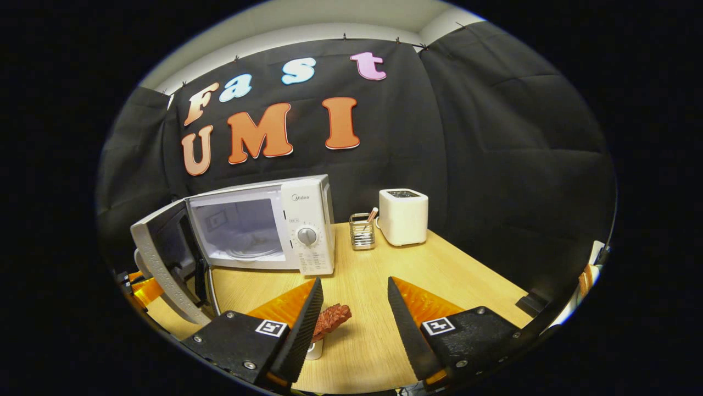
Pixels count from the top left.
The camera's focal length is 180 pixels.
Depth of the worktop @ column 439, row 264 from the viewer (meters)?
0.373
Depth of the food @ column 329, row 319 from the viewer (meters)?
0.188
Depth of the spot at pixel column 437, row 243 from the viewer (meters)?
0.481
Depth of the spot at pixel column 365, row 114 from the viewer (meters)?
0.705
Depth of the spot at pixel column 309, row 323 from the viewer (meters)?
0.086
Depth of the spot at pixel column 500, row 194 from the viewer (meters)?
0.527
